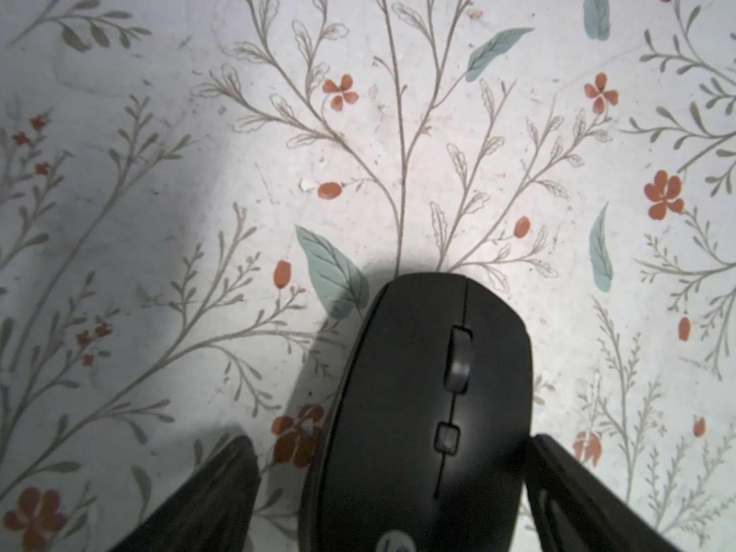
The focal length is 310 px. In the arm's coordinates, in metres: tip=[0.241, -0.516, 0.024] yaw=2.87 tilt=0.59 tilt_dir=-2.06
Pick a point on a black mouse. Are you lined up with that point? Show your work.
Black mouse: at (425, 382)
Spot straight below the gripper: (387, 450)
Error right in the picture ≈ 0.008 m
Error up in the picture ≈ 0.023 m
Picture right, in the arm's axes = (cos(yaw), sin(yaw)) = (cos(2.87), sin(2.87)) = (-0.963, 0.268)
Picture up, in the arm's axes = (-sin(yaw), cos(yaw)) = (-0.268, -0.963)
Move = error right × picture right + error up × picture up = 0.008 × (-0.963, 0.268) + 0.023 × (-0.268, -0.963) = (-0.014, -0.020) m
New position = tip + move = (0.241, -0.516) + (-0.014, -0.020) = (0.227, -0.536) m
Length of the move = √((-0.014)² + (-0.020)²) = 0.024 m
Lined up (within 0.02 m)? 0.024 ≥ 0.02, so no
